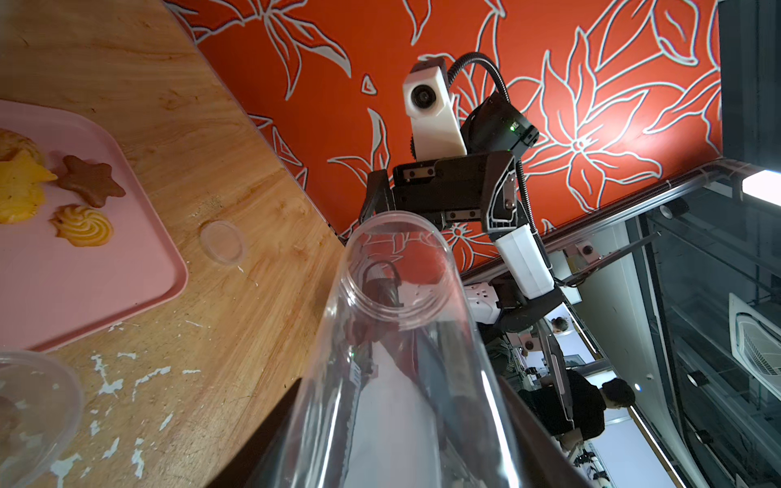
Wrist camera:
The side offset from the fingertips to the pink tray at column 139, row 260 works out to 28.8cm left.
Looking down the gripper's axis, the fingertips are behind the pink tray by 20.1cm.
